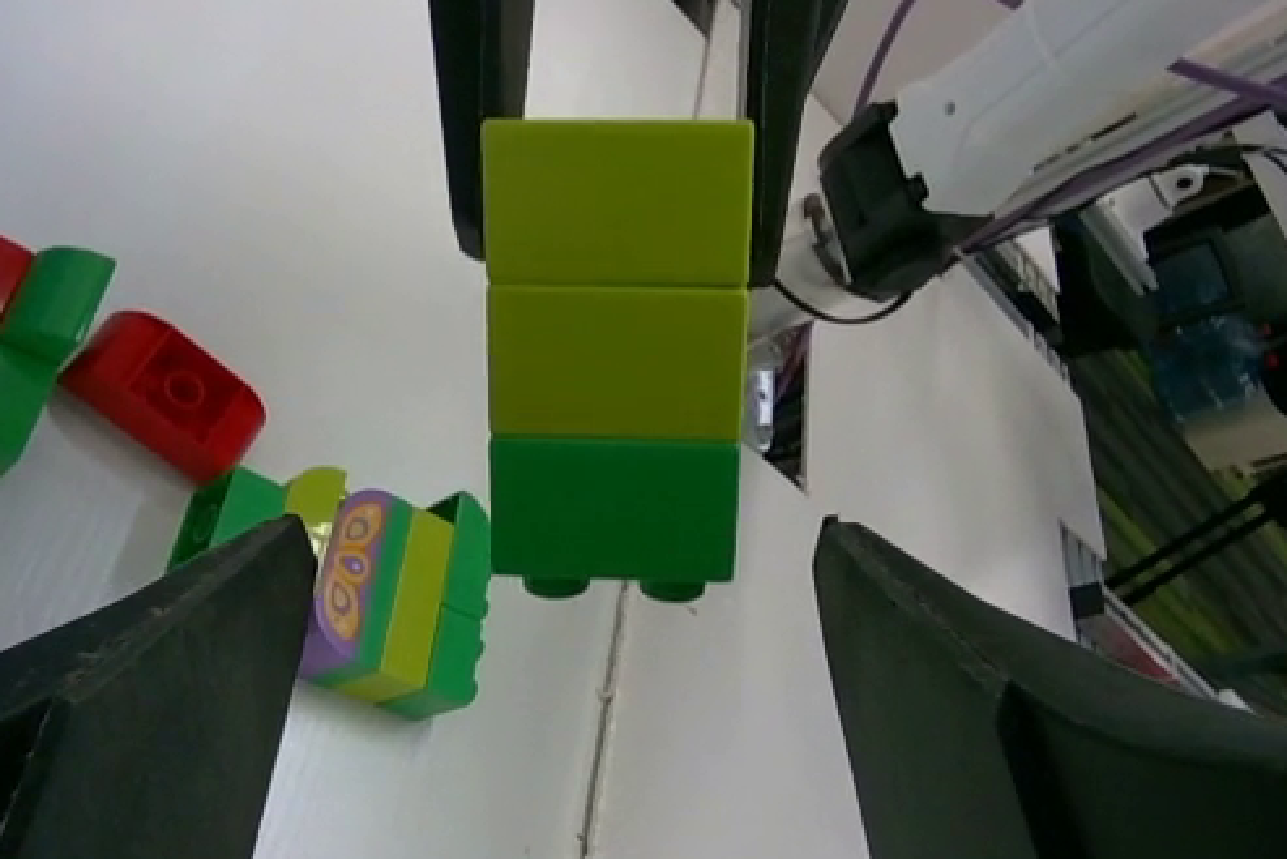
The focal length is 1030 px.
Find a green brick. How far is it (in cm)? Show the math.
Pixel: (591, 202)
Edge pixels: (484, 203), (750, 203)
Size in the image = 750 − 484 = 266 px
Real size ≈ 3.2 cm
Depth = focal length × real size ÷ size in the image = 1030 × 3.2 ÷ 266 = 12.4 cm
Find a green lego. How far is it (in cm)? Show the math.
Pixel: (638, 364)
Edge pixels: (490, 359), (743, 365)
Size in the image = √((743 − 490)² + (365 − 359)²) = 253 px
Real size ≈ 3.1 cm
Depth = focal length × real size ÷ size in the image = 1030 × 3.1 ÷ 253 = 12.6 cm
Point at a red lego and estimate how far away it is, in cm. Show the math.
Pixel: (144, 377)
Edge pixels: (136, 437), (203, 348)
Size in the image = √((203 − 136)² + (437 − 348)²) = 111 px
Real size ≈ 3.6 cm
Depth = focal length × real size ÷ size in the image = 1030 × 3.6 ÷ 111 = 33.4 cm
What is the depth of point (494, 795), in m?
0.388
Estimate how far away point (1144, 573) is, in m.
3.118
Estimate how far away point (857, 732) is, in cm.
12.8
